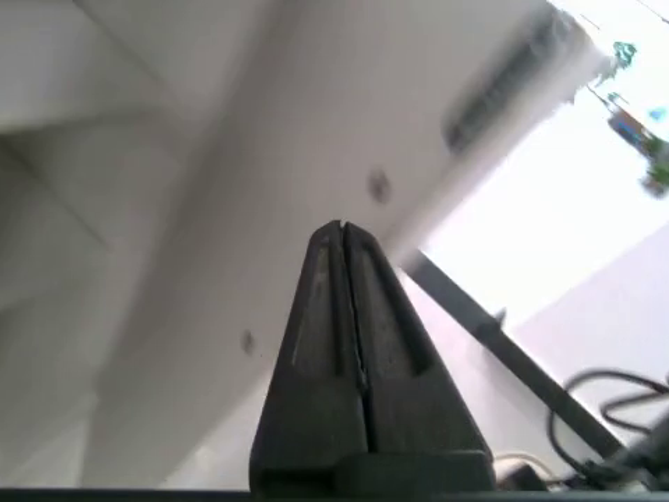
distance point [540, 340] and point [538, 321]
Report lengths in m. Leave out the unit.
Answer: 0.06
Does point [646, 269] lie farther from the camera than point [439, 325]? (Y/N)
Answer: N
how far away is point [646, 269] from point [555, 311]
Report lengths in m. Leave out the unit.
Answer: 0.26
If I'm looking through this camera, how far away is point [555, 311] (m)? Leave out the unit.
Answer: 1.41
Distance of point [538, 321] from the lens (m)? Leave out the unit.
Answer: 1.44
what is distance of point [540, 340] to the camera
Report lengths in m. Leave out the unit.
Answer: 1.43
